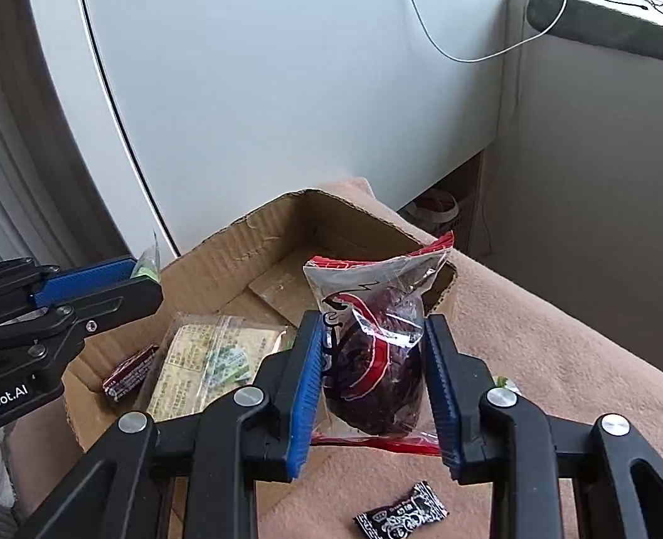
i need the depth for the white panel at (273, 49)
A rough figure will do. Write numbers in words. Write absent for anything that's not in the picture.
thirty-two centimetres
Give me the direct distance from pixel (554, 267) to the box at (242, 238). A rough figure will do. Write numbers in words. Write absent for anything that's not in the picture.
seventy centimetres
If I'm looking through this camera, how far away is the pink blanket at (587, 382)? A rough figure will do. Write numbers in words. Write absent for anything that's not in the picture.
twenty-three centimetres
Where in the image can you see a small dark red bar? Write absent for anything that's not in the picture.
(129, 373)
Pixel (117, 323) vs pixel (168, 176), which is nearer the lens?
pixel (117, 323)
